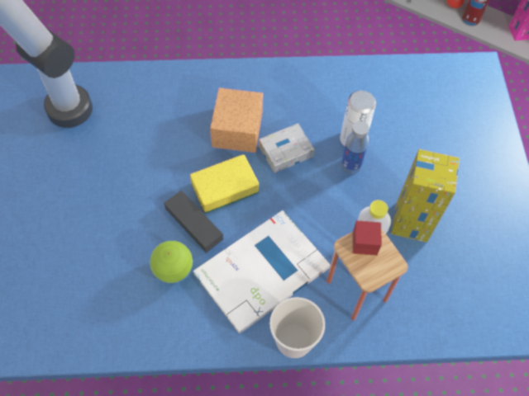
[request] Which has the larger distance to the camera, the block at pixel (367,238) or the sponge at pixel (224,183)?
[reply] The sponge.
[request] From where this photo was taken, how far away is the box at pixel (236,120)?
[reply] 1.27 metres.
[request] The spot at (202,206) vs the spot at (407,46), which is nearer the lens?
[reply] The spot at (202,206).
